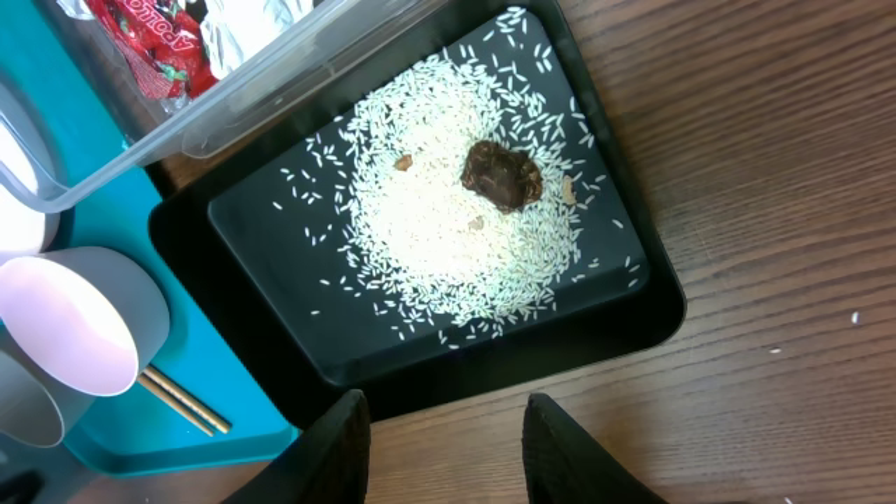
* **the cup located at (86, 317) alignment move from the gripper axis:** left 27.5 centimetres / down 11.8 centimetres
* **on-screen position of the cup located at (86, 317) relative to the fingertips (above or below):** above
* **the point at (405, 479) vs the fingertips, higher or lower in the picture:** lower
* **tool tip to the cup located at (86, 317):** 37.1 centimetres
